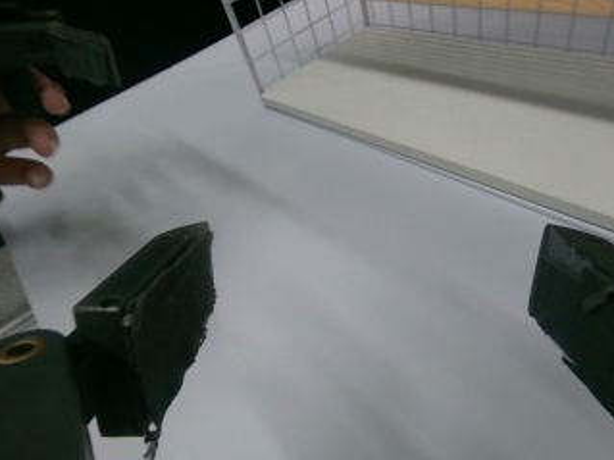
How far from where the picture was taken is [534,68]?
30.7 centimetres

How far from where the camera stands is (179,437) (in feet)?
0.649

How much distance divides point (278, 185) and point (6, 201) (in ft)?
0.938

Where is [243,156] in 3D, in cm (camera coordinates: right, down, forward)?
(-5.3, -6.2, 35.7)

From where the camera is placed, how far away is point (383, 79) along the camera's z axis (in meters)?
0.354

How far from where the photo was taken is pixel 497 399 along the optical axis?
0.169 meters

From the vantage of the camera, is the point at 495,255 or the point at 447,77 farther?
the point at 447,77

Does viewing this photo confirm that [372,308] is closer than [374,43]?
Yes

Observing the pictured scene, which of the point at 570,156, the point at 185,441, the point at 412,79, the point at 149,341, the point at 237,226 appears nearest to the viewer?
the point at 149,341

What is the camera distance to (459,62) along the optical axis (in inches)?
13.43

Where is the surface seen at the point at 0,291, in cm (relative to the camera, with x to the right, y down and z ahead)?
(-91.3, 18.4, 129.6)

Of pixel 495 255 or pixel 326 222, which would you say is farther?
pixel 326 222

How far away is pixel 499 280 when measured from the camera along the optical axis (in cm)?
20.8

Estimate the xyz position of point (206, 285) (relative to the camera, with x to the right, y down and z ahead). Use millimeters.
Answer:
(-21, 12, 90)

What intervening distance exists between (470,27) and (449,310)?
317mm

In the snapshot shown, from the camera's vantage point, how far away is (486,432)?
6.39 inches

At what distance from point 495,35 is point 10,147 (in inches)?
15.55

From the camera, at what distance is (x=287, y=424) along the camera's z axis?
18.8 centimetres

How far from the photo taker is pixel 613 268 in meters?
0.071

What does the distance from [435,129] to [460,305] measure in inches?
5.37

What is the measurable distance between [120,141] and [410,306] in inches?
14.12

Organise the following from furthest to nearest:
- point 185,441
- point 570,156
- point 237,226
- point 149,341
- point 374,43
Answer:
point 374,43 > point 237,226 > point 570,156 > point 185,441 > point 149,341

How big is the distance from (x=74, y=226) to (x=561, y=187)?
0.354 meters
